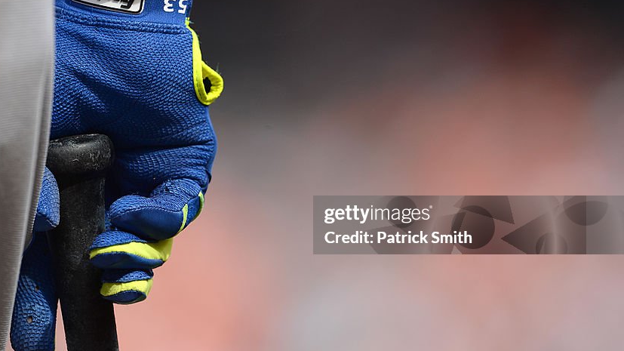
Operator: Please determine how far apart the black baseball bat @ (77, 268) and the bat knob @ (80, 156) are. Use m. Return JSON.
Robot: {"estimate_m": 0.082}
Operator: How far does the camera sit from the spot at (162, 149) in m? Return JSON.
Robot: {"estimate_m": 0.884}
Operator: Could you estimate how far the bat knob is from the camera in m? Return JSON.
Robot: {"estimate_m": 0.833}
